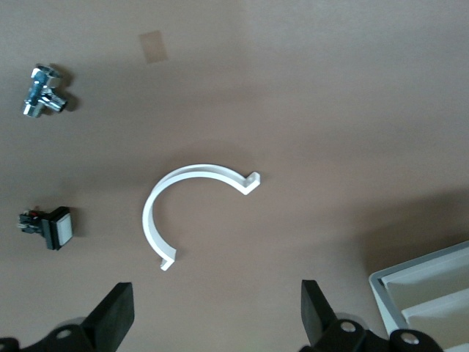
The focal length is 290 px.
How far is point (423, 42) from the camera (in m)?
0.317
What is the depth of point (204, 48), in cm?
30.6
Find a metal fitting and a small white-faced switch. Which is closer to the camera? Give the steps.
Metal fitting: pixel (42, 91), depth ≈ 30.1 cm
Small white-faced switch: pixel (51, 227), depth ≈ 36.3 cm
Compare the depths: 30.1 < 36.3
Closer: metal fitting
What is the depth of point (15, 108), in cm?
32.2
